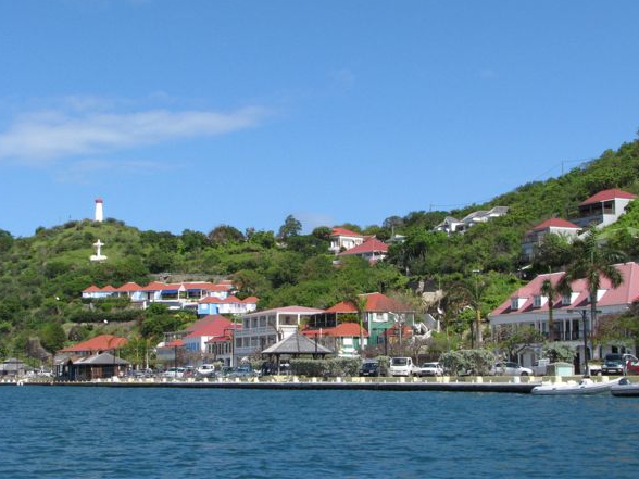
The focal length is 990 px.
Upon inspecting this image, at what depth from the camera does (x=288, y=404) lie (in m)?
62.7

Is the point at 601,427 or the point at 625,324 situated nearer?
the point at 601,427

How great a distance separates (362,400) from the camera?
63.5 m

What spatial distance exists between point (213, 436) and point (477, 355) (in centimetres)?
3558

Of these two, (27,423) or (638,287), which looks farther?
(638,287)

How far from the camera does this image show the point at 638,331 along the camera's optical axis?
70.8 m

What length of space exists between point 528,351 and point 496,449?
46362 mm

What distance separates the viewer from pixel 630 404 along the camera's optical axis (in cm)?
5066

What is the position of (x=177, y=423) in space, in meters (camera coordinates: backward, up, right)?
(-50.05, -9.31, -7.19)

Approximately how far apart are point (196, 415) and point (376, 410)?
32.9 ft

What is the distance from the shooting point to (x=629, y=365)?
68104 mm

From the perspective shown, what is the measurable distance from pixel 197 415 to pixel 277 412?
15.0ft

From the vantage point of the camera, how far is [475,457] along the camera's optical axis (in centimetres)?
3284

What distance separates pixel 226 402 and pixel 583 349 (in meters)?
28.9

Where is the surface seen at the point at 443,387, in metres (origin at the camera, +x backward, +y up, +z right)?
(-67.74, -10.16, 8.55)

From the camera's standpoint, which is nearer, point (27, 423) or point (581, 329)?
point (27, 423)

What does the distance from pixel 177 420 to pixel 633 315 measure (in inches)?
1484

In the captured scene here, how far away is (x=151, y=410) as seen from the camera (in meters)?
61.7

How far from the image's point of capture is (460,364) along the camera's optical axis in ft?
243

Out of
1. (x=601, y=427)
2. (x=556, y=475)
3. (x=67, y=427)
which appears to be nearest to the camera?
(x=556, y=475)

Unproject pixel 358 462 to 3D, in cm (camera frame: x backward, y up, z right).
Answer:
(-3252, -735, 127)

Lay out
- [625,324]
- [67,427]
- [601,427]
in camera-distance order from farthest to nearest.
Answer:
[625,324] > [67,427] > [601,427]

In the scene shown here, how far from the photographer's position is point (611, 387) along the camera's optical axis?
184ft
